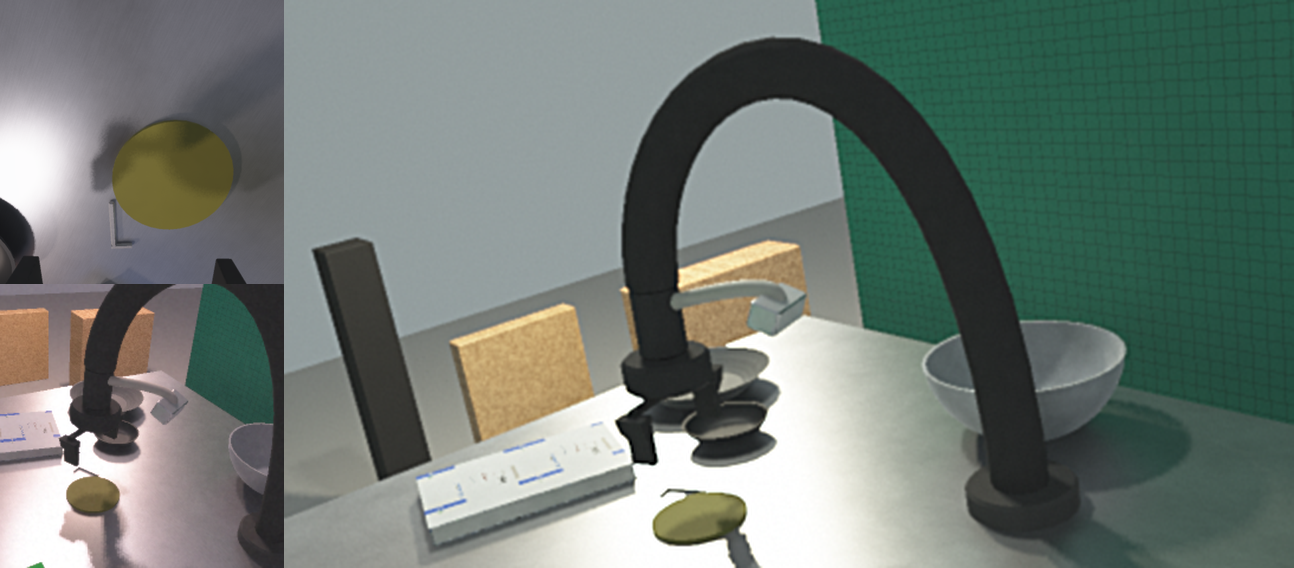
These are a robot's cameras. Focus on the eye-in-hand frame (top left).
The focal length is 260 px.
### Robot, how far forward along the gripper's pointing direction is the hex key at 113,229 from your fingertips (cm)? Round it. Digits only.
6

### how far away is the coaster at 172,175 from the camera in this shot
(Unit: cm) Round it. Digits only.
18

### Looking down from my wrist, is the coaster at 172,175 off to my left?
Nope

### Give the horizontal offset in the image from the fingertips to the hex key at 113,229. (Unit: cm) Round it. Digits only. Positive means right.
-1

